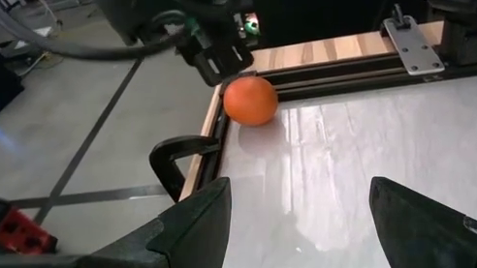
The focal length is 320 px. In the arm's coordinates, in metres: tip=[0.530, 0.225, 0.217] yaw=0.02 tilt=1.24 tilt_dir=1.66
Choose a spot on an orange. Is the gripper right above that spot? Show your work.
Orange: at (250, 96)
Spot straight below the gripper: below the image
Error right in the image ≈ -0.070 m
Error up in the image ≈ 0.300 m
Image right, in the arm's axes = (cos(yaw), sin(yaw)) = (cos(0.02), sin(0.02)) = (1.000, 0.020)
Image up, in the arm's axes = (-sin(yaw), cos(yaw)) = (-0.020, 1.000)
Move = error right × image right + error up × image up = -0.070 × (1.000, 0.020) + 0.300 × (-0.020, 1.000) = (-0.076, 0.299) m
Target = tip + move = (0.530, 0.225) + (-0.076, 0.299) = (0.454, 0.524) m
Distance to move = √((-0.076)² + 0.299²) = 0.309 m
Lined up (within 0.02 m)? 0.309 ≥ 0.02, so no
